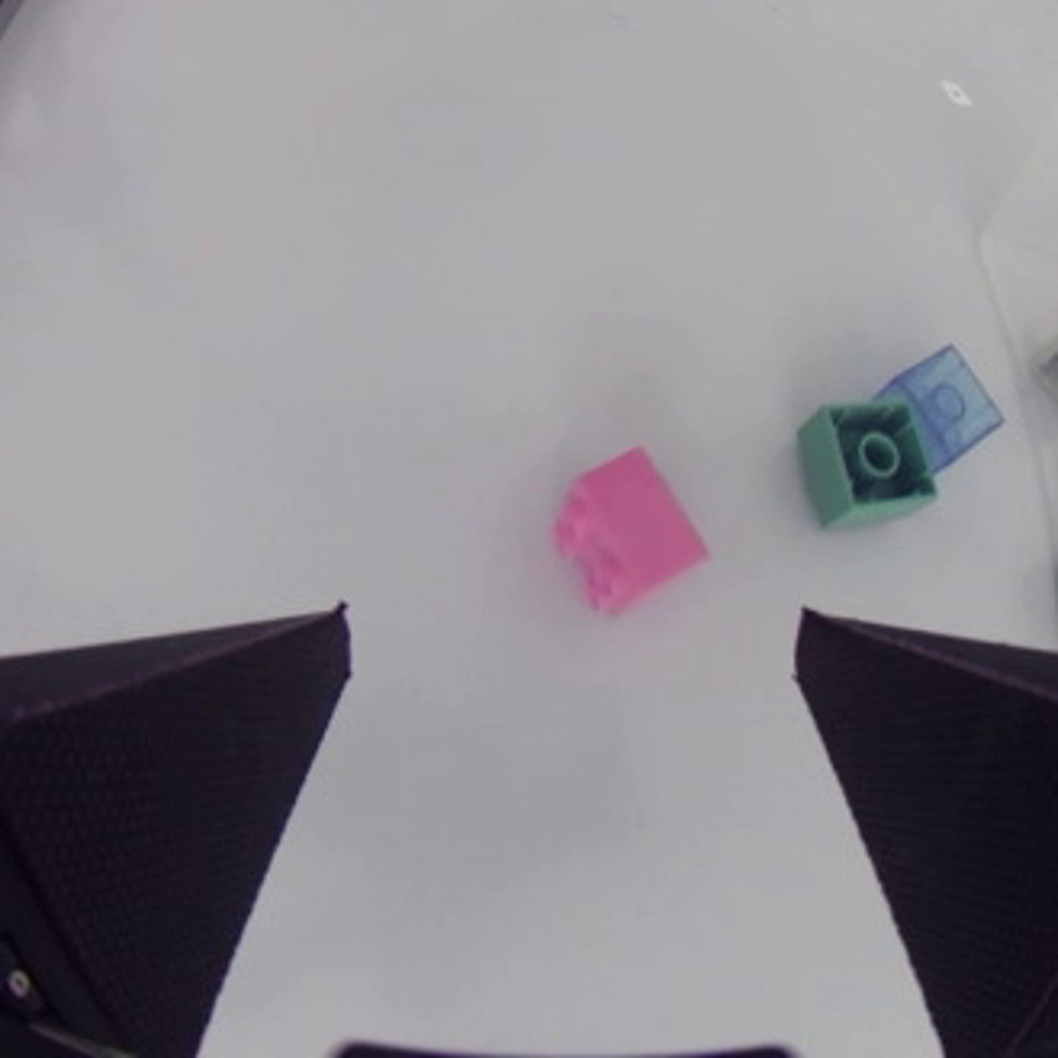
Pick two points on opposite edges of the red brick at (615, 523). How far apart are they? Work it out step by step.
True size ~ 3.1 cm
Edges: (584, 475), (658, 588)
Apparent size = sqrt((658 - 584)**2 + (588 - 475)**2) = 135 px
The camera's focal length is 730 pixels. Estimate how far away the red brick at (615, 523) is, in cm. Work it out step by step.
Depth = focal length * true size / apparent size = 730 * 3.1 / 135 = 16.8 cm
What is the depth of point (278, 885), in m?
0.14
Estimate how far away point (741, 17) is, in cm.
31.3
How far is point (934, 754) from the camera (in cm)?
6.7
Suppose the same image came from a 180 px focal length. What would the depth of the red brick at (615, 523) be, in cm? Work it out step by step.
Depth = focal length * true size / apparent size = 180 * 3.1 / 135 = 4.1 cm
